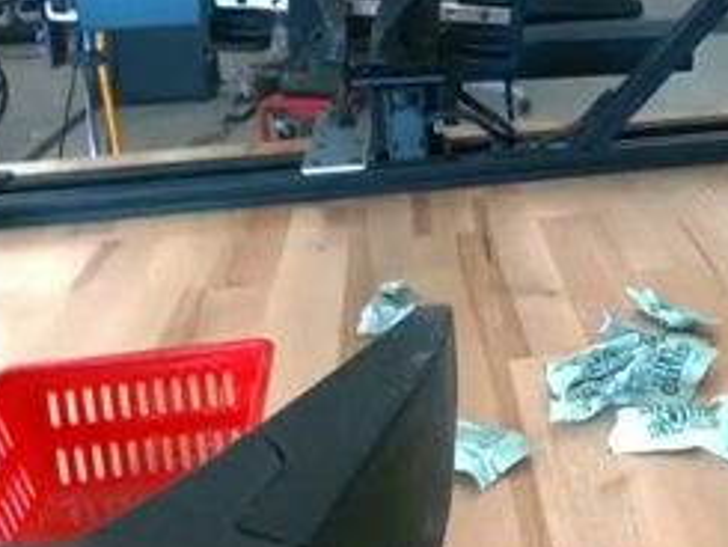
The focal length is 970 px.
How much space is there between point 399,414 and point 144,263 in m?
0.434

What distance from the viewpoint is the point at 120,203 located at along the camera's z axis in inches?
22.34

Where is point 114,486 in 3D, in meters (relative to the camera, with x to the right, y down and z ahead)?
(-0.087, 0.075, 0.375)

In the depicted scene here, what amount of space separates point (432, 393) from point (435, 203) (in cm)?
43.5

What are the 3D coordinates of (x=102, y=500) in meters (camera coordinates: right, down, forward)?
(-0.090, 0.080, 0.372)

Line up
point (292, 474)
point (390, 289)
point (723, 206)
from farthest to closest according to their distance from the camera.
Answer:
point (723, 206) > point (390, 289) > point (292, 474)

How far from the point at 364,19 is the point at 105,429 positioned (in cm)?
28.4

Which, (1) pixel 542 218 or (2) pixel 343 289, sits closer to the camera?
(2) pixel 343 289

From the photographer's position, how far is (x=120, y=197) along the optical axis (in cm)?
56.8

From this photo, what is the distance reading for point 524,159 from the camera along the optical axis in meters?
0.558

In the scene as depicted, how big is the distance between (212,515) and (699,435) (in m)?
0.296

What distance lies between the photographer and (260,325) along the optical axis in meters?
0.433

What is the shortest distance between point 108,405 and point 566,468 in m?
0.167

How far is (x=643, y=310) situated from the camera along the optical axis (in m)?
0.406

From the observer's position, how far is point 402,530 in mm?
81

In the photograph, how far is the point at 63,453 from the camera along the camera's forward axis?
37.7 centimetres

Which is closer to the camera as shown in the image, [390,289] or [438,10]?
[390,289]

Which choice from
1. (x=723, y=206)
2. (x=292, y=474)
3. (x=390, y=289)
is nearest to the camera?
(x=292, y=474)

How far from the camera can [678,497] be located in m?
0.309

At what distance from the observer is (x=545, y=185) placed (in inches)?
20.77

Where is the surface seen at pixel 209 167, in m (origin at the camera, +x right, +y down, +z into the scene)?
(-0.089, -0.064, 0.594)

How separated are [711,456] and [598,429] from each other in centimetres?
4.1
